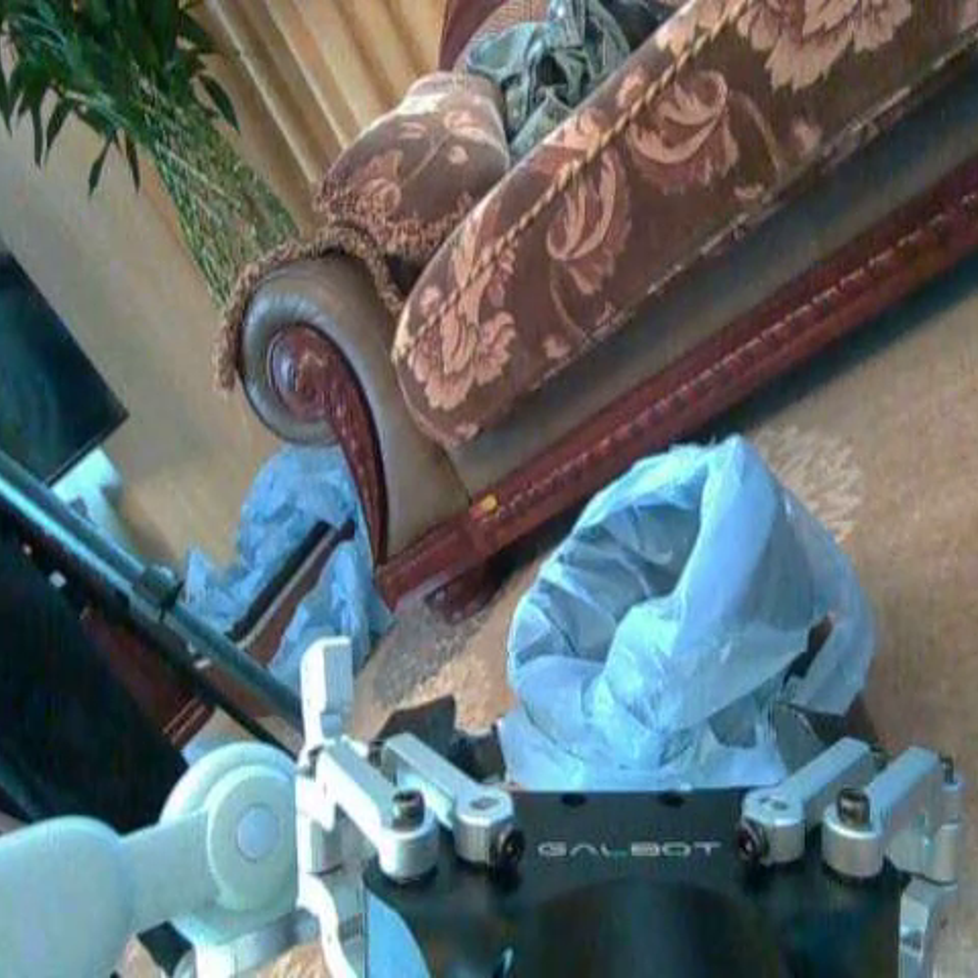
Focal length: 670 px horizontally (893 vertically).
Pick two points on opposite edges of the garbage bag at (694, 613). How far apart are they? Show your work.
True size: about 24.8 cm
Edge pixels: (516, 613), (868, 613)
Apparent size = 868 - 516 = 352 px
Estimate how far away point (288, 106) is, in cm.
257.8
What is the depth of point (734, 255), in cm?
95.8
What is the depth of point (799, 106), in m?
0.791
